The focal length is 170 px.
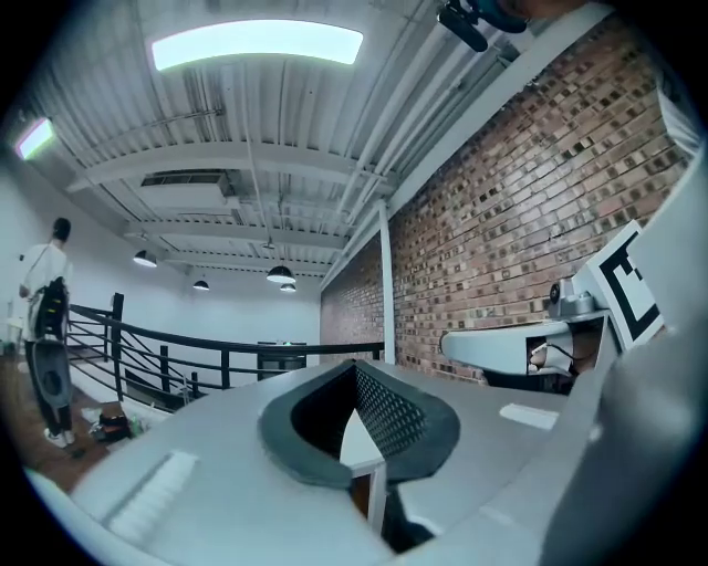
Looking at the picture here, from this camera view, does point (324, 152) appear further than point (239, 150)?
Yes

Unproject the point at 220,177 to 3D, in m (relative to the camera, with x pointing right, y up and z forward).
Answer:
(-1.618, 1.228, 1.491)

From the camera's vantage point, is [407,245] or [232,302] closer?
[407,245]

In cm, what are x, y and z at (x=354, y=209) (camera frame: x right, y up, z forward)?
(-1.5, 93.5, 212.3)

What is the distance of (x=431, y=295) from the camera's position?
1.22 meters

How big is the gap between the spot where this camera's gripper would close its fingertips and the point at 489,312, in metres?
1.00

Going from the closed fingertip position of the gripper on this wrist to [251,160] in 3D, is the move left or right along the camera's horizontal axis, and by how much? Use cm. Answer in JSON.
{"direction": "left", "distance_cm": 101.3}

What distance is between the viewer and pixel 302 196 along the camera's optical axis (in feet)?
7.65

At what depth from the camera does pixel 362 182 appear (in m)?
1.77

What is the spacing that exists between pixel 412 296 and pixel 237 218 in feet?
10.63

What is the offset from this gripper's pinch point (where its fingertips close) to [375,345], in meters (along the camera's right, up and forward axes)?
(0.192, -0.612, 1.499)

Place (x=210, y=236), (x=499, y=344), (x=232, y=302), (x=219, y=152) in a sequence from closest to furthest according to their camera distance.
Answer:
1. (x=499, y=344)
2. (x=219, y=152)
3. (x=210, y=236)
4. (x=232, y=302)

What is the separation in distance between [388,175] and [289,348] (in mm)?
2210

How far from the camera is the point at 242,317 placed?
15.682 ft

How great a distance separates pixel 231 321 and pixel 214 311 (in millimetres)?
701

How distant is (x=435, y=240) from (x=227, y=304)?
6053mm

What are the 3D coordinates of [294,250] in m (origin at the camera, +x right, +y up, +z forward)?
(-1.631, 0.784, 4.291)

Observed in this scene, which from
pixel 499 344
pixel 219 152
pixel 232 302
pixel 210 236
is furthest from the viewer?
pixel 232 302

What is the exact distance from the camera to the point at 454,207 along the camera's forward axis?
3.459ft

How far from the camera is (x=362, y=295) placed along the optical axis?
2605mm

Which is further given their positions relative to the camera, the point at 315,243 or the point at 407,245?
the point at 315,243

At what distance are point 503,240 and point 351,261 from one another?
9.051 feet

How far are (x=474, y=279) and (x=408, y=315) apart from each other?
2.323 ft

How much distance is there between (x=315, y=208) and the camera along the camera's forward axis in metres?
2.33

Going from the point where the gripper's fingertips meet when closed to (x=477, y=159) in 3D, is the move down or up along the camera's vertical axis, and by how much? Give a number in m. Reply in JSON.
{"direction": "up", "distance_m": 0.858}

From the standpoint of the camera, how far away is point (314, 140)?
1.50 metres

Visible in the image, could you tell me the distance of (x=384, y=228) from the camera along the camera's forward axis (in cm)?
171.0
